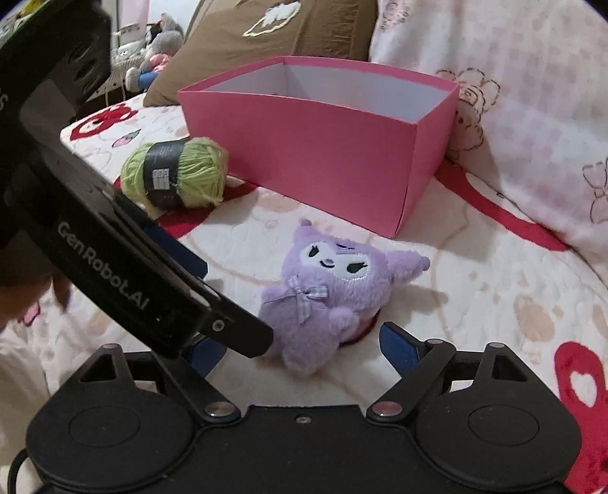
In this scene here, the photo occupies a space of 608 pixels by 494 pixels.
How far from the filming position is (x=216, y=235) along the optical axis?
10.10 inches

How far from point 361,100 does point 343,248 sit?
291 millimetres

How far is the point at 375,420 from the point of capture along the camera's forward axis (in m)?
0.053

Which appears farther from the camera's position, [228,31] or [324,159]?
[228,31]

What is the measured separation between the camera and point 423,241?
232mm

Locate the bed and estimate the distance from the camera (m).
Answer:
(475, 289), 0.194 m

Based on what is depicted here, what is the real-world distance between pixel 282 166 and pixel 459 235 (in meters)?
0.181

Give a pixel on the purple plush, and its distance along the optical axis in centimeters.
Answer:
(327, 300), 16.3 centimeters

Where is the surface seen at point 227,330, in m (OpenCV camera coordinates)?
(-0.030, 0.027, 0.107)

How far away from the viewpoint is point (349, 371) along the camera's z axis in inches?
6.34

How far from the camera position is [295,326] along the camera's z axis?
0.156 meters

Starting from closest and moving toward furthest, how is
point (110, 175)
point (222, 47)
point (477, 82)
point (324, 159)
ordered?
point (324, 159) < point (477, 82) < point (110, 175) < point (222, 47)

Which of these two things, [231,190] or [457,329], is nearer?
[457,329]

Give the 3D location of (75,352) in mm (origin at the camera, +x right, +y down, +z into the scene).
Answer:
(-181, 71, 162)

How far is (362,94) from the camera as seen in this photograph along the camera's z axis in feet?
1.146

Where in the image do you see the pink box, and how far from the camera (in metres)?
(327, 152), 0.219 metres

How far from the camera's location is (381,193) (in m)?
0.215

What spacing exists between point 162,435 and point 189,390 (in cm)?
1.8

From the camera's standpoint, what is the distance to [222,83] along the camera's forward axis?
12.61 inches

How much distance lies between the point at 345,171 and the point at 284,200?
87 mm
